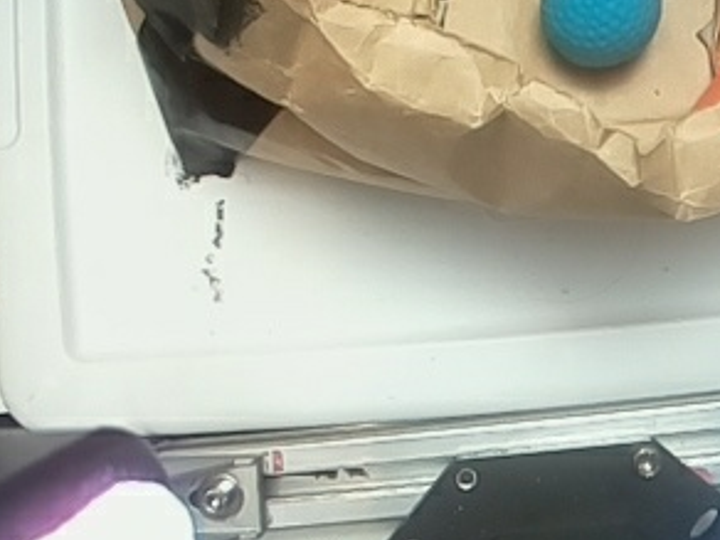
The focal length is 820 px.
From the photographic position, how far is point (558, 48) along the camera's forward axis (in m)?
0.276

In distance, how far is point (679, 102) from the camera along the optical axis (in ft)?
0.915

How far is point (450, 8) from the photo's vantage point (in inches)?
11.39

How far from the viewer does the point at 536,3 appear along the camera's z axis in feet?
0.938

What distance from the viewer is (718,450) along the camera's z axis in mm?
290

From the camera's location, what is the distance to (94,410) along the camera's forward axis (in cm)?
31.8

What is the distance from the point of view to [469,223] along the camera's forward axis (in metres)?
0.299

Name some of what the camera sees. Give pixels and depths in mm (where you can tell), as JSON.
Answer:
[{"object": "brown paper bag", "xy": [452, 94], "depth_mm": 188}, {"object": "blue ball", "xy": [600, 1]}, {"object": "white lid", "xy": [526, 270]}]

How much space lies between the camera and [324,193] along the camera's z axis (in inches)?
12.08
